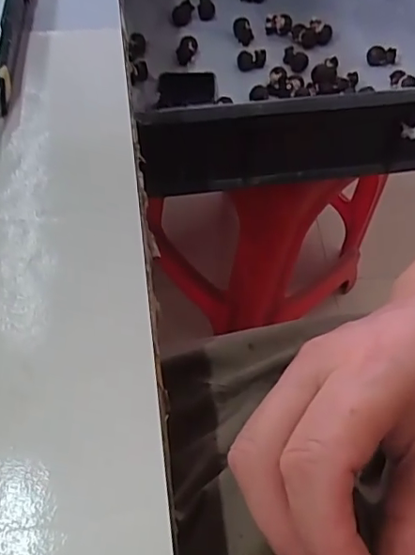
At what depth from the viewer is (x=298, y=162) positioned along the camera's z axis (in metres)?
0.654

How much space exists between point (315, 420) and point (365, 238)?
39.27 inches

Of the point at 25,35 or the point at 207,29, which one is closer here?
the point at 25,35

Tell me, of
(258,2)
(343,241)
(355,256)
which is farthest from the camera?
(343,241)

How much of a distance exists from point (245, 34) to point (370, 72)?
0.602 feet

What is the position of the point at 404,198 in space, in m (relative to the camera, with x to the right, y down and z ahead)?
(0.293, -0.113, 0.840)

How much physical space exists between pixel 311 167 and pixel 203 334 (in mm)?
466

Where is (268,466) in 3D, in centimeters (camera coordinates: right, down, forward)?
(1.9, 5.8, 16.1)

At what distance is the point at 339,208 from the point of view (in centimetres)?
109.1

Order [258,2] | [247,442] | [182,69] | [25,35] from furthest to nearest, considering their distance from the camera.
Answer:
1. [258,2]
2. [182,69]
3. [25,35]
4. [247,442]

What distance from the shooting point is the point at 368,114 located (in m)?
0.600

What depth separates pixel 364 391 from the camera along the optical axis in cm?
15.8

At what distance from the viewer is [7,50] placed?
0.919 ft

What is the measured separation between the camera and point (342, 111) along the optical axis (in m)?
0.589

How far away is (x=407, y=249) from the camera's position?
914 mm

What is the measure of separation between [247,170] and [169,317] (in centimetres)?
44.6

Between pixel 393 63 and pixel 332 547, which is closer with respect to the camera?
pixel 332 547

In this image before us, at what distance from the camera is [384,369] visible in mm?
164

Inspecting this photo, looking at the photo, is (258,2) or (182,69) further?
(258,2)

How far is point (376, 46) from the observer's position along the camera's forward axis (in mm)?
793

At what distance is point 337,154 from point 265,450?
0.547 meters

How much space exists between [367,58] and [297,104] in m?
0.299

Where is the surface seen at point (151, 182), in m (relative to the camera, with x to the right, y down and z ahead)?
(-0.065, -0.107, 0.632)
